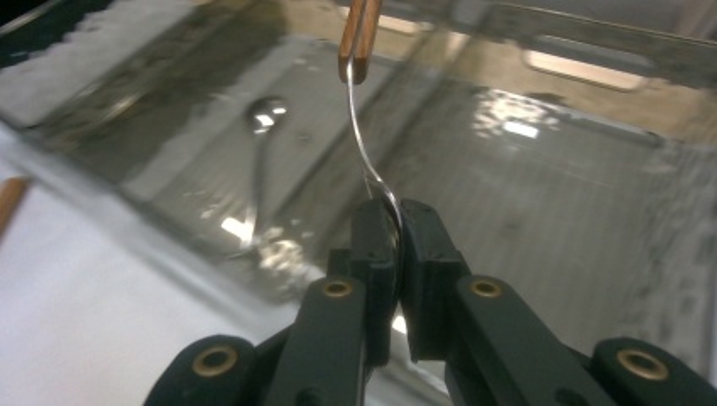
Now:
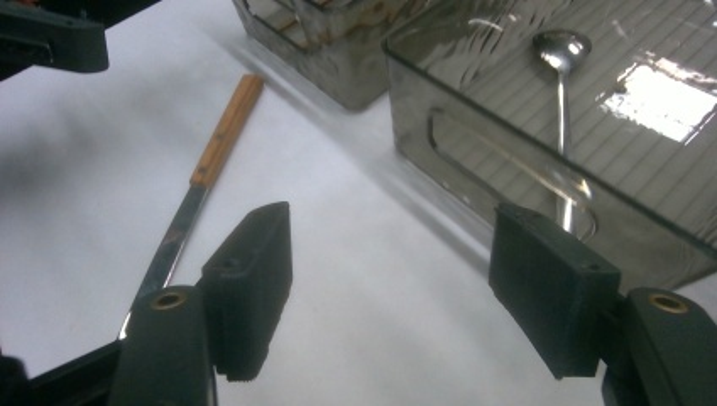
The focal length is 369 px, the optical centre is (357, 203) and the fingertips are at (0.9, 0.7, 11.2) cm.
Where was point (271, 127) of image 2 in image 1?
[35, 220]
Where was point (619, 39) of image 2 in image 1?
[311, 96]
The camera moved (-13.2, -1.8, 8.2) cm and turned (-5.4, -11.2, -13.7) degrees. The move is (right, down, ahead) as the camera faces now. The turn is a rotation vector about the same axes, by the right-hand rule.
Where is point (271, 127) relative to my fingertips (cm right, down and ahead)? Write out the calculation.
In image 1: (35, 220)
Lens distortion: small
With the camera's turn undone = (35, 220) rotated by (5.4, 11.2, 13.7) degrees = (150, 126)
Parallax in x = 150 − 271 = -121 px
Pixels from centre = 150 − 357 = -207 px
Depth = (focal length × move right − pixels from centre × move ahead) ÷ parallax = (369 × (-13.2) − (-207) × 8.2) ÷ (-121) = (-4870.8 − (-1697.4)) ÷ (-121) = -3173.4 ÷ (-121) = 26.2 cm
Right of the camera = (x − centre x) × depth ÷ focal length = (271 − 357) × 26.2 ÷ 369 = -6.1 cm
Down from the camera = (y − centre y) × depth ÷ focal length = (127 − 203) × 26.2 ÷ 369 = -5.4 cm
Offset = (right, down, depth) − fingertips = (-6.1, -5.4, 26.2) − (0.9, 0.7, 11.2) = (-7.0, -6.1, 15.0) cm
Would the fingertips close on that exact spot? no
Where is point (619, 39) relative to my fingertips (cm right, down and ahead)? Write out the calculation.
In image 1: (311, 96)
Lens distortion: small
With the camera's turn undone = (311, 96) rotated by (5.4, 11.2, 13.7) degrees = (414, 58)
Parallax in x = 414 − 619 = -205 px
Pixels from centre = 414 − 357 = 57 px
Depth = (focal length × move right − pixels from centre × move ahead) ÷ parallax = (369 × (-13.2) − 57 × 8.2) ÷ (-205) = (-4870.8 − 467.4) ÷ (-205) = -5338.2 ÷ (-205) = 26.0 cm
Right of the camera ≈ 18.7 cm
Down from the camera ≈ -11.7 cm
Offset = (right, down, depth) − fingertips = (18.7, -11.7, 26.0) − (0.9, 0.7, 11.2) = (17.8, -12.4, 14.8) cm
Would the fingertips close on that exact spot? no
